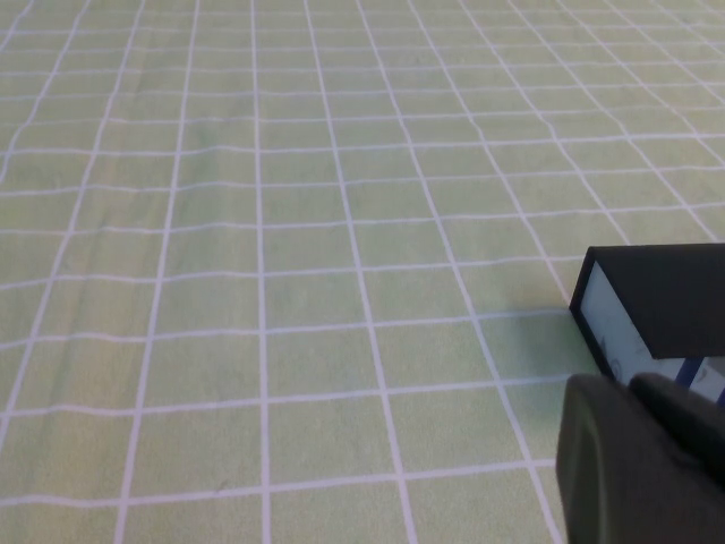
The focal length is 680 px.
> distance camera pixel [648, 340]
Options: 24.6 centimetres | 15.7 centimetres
24.6 centimetres
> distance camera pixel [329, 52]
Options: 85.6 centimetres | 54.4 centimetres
54.4 centimetres
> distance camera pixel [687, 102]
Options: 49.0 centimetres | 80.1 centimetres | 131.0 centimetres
49.0 centimetres
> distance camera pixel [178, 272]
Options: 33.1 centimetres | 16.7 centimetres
33.1 centimetres
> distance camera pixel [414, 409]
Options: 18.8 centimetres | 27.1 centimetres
27.1 centimetres
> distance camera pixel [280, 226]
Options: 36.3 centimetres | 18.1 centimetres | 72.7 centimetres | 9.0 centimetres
36.3 centimetres
